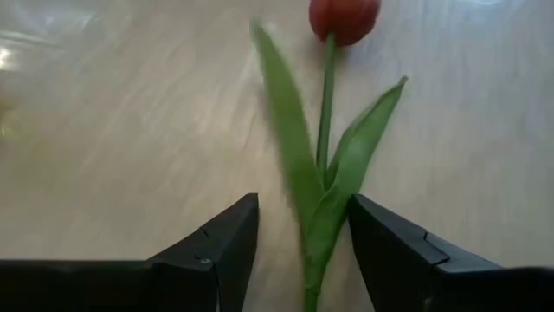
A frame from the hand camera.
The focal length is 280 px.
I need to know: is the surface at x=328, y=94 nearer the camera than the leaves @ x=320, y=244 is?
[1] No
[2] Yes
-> [1]
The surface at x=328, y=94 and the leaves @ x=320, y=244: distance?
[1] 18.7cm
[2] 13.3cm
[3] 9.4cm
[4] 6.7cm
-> [4]
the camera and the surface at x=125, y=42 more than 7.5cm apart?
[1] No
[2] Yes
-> [2]
